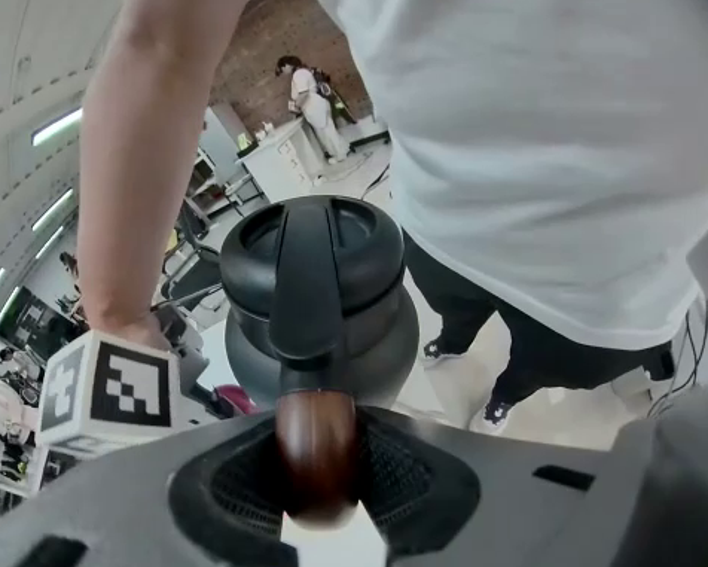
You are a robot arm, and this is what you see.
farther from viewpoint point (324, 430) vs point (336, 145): point (336, 145)
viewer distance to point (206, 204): 3.71 meters
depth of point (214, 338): 0.41 meters
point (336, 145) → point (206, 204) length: 2.80 meters
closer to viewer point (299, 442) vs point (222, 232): point (299, 442)
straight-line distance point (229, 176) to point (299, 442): 3.64 meters
